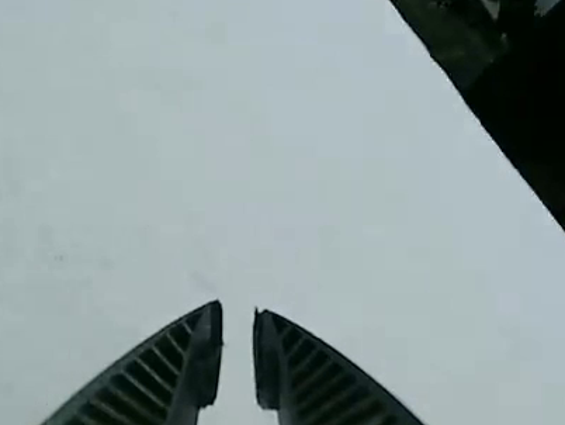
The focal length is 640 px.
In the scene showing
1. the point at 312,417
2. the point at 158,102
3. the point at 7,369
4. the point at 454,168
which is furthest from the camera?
the point at 454,168

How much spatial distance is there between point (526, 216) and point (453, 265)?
3.75 inches

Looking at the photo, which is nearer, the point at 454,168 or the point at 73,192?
the point at 73,192

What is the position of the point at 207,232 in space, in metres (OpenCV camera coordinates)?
(-0.032, 0.009, 0.266)

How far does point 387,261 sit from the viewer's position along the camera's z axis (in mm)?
323

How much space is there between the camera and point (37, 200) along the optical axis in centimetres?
23.0

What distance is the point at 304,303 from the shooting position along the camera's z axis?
278mm

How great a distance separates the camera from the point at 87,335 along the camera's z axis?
214mm

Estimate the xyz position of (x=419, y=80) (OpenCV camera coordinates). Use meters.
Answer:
(0.091, -0.087, 0.433)

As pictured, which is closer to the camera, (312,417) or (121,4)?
(312,417)

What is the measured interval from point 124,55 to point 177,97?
30 mm

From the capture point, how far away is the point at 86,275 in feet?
0.738

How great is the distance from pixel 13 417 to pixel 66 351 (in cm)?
2.7

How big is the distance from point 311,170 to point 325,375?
0.732 feet

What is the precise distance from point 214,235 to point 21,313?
87 mm

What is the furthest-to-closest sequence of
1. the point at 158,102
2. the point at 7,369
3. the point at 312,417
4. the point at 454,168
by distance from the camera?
the point at 454,168 → the point at 158,102 → the point at 7,369 → the point at 312,417

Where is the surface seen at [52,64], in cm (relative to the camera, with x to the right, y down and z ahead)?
(-9.6, -6.2, 26.7)

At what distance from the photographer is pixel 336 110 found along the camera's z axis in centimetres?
36.9

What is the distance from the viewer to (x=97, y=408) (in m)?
0.100

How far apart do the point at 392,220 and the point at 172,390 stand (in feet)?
0.819

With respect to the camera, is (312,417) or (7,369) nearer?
(312,417)

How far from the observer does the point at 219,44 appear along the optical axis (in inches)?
13.22

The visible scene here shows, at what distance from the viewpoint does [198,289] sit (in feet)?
0.818
